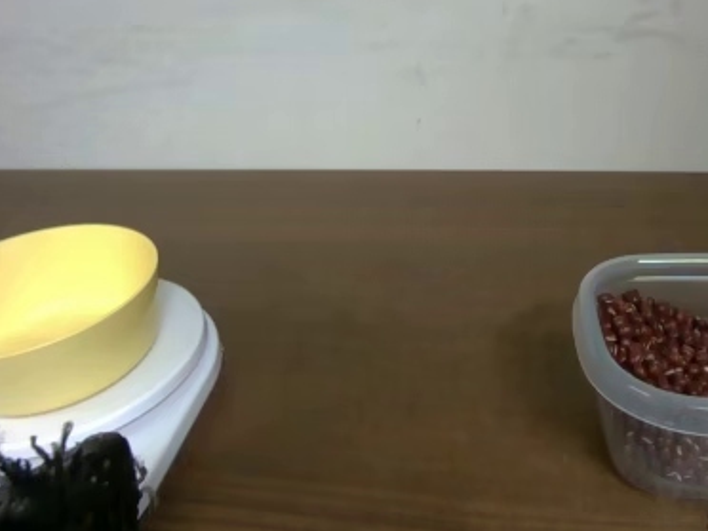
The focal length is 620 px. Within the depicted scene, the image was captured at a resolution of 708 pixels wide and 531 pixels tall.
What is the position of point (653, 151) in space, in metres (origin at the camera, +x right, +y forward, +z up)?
(0.291, 0.564, 0.111)

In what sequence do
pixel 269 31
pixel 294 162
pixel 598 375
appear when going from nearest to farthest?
1. pixel 598 375
2. pixel 269 31
3. pixel 294 162

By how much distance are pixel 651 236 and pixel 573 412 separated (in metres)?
0.216

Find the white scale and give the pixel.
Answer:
(176, 370)

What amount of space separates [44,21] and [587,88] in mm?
524

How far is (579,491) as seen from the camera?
0.282 meters

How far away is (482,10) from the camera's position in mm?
534

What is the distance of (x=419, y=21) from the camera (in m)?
0.551

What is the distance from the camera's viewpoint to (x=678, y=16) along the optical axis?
500mm

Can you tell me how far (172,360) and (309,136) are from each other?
1.135 feet

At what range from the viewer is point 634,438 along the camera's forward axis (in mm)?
257

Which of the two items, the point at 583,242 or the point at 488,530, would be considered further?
the point at 583,242

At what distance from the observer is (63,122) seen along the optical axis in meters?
0.682

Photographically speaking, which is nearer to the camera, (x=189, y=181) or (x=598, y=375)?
(x=598, y=375)

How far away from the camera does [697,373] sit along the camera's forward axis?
266mm

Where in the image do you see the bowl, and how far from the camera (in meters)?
(23,313), 0.374 meters

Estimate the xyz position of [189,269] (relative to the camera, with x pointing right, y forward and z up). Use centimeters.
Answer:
(-12.5, 49.9, -0.2)

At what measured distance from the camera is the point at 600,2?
1.669 feet

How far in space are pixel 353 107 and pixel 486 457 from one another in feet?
1.300
